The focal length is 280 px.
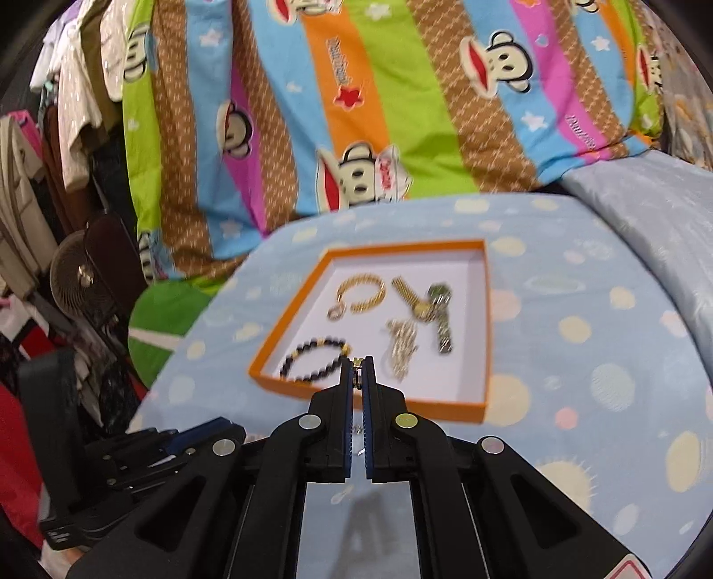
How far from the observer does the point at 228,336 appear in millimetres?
344

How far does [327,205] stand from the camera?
1.982 ft

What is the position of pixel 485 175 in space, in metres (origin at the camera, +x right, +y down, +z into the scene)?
(0.266, -0.259, 0.491)

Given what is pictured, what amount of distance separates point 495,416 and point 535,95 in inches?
28.08

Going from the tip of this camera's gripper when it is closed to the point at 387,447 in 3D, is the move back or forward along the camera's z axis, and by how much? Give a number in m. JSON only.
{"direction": "back", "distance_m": 0.058}

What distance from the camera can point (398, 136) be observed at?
52.9 cm

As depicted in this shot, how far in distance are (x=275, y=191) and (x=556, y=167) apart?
660 millimetres

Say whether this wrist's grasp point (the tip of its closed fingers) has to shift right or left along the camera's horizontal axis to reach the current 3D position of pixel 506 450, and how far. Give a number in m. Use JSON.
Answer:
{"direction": "right", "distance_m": 0.040}

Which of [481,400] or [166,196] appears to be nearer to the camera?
[481,400]

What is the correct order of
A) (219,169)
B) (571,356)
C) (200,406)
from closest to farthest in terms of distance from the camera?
(571,356) < (200,406) < (219,169)

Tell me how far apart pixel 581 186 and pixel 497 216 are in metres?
0.198

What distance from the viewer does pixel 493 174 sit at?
477 millimetres

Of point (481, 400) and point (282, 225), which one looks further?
point (282, 225)

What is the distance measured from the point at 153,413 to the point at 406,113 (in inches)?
28.40

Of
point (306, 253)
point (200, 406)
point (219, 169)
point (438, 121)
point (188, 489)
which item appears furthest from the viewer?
point (219, 169)

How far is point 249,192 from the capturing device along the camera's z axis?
2.226ft

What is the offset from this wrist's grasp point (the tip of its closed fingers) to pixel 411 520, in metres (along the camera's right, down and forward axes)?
(0.034, 0.107, 0.006)

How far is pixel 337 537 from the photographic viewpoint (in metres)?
0.136

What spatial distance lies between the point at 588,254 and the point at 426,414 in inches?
11.63

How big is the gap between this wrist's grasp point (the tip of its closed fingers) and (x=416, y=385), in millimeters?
105

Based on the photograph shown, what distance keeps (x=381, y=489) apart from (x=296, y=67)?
2.605 feet

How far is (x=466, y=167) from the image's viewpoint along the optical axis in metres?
0.508

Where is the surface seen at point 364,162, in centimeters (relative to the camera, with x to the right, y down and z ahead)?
(1.5, -30.5, 55.9)

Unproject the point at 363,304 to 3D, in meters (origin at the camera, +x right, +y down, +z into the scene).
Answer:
(0.006, 0.005, 0.306)

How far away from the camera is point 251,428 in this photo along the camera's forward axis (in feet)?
0.738

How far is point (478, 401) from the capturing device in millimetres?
187

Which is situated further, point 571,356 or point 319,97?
point 319,97
